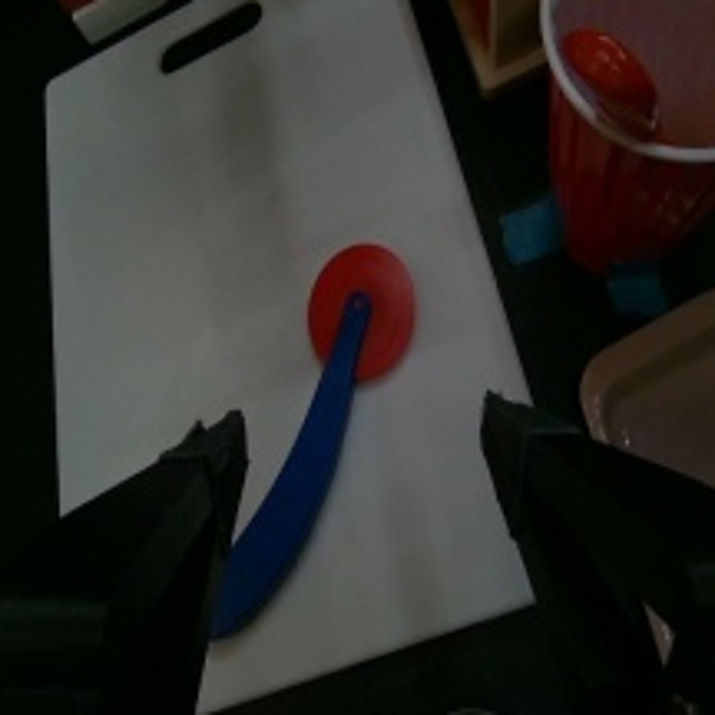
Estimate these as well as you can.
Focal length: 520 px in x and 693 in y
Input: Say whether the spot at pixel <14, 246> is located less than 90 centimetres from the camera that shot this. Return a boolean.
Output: True
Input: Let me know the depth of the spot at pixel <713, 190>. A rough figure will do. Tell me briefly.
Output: Around 18 centimetres.
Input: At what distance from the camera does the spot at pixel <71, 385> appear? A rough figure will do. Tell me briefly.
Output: Around 32 centimetres.
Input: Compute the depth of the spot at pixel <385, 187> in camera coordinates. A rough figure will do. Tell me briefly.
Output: About 30 centimetres from the camera.
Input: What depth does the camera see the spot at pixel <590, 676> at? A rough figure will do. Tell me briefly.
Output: Estimated at 10 centimetres.
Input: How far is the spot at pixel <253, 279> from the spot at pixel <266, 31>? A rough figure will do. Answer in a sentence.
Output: They're about 14 centimetres apart.
